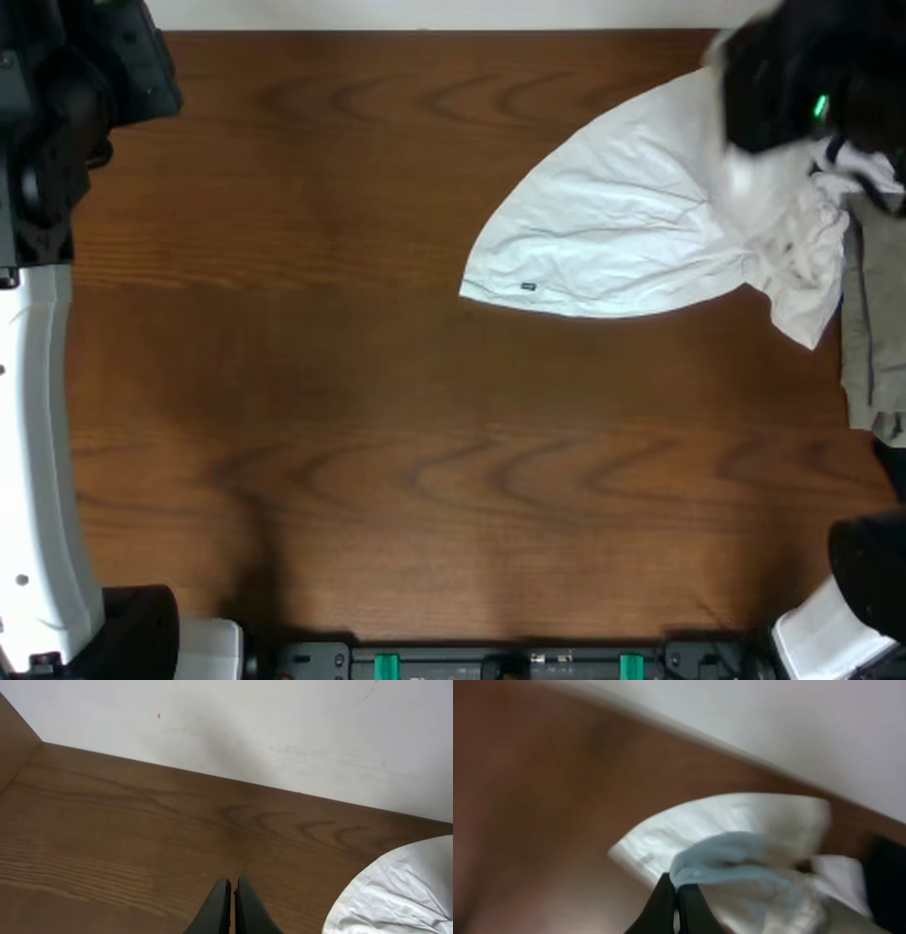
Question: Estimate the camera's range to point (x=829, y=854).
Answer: 517 mm

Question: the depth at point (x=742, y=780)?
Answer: 591 mm

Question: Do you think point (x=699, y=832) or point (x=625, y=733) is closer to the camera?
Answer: Point (x=699, y=832)

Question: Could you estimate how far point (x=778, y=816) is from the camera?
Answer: 542 mm

